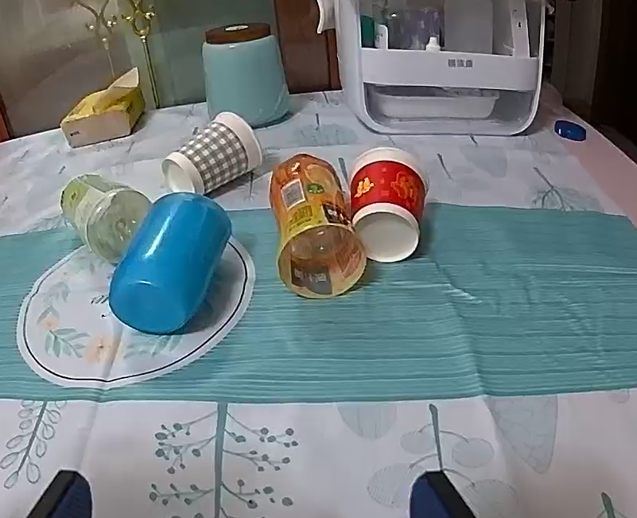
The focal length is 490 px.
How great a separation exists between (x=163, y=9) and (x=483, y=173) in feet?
1.841

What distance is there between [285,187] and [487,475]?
0.847ft

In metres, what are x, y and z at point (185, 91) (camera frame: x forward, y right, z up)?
(0.793, -0.219, 0.299)

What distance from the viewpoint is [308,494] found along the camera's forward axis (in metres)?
0.235

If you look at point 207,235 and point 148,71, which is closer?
point 207,235

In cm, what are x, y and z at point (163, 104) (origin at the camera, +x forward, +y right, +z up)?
(79.8, -26.1, 27.9)

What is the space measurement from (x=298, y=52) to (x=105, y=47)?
331 millimetres

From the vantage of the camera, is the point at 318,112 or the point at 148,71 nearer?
the point at 318,112

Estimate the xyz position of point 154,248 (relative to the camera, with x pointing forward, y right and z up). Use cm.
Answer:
(32.4, -11.2, 0.9)

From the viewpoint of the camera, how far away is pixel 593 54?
2.517 meters

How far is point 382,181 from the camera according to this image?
1.263 ft

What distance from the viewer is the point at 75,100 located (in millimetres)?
777

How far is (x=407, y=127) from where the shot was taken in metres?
0.610

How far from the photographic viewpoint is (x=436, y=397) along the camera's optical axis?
0.286 meters

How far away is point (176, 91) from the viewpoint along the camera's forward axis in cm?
79.1

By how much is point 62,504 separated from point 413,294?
0.306 meters

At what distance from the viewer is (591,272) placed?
0.385 meters

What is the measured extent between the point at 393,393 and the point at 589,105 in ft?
10.507

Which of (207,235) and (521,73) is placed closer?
(207,235)

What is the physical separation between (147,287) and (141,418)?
87 millimetres

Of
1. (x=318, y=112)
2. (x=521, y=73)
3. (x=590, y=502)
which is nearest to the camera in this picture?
(x=590, y=502)

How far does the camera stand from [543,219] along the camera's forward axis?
1.480 feet

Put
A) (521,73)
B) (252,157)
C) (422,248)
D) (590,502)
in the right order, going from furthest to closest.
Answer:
(521,73)
(252,157)
(422,248)
(590,502)
